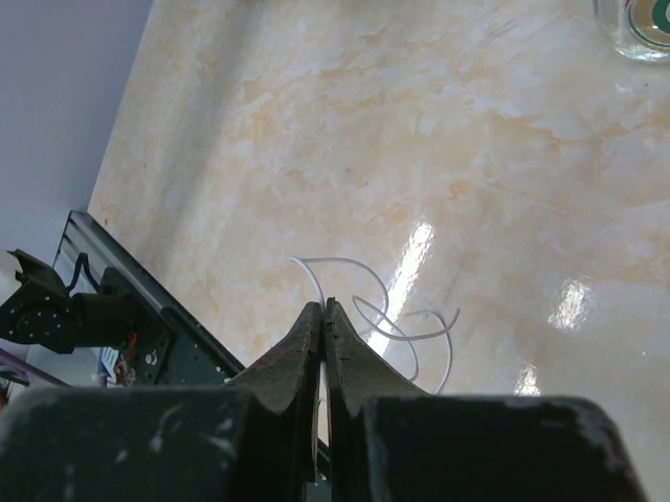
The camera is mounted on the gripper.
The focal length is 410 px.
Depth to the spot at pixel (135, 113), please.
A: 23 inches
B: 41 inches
A
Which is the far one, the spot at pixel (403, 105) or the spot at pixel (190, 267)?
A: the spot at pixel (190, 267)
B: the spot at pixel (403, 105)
A
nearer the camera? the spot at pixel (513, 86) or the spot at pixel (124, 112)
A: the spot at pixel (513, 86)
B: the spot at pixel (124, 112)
A
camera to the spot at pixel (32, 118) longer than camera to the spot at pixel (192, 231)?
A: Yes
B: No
A
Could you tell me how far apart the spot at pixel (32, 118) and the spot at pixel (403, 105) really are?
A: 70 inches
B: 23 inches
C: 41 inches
B
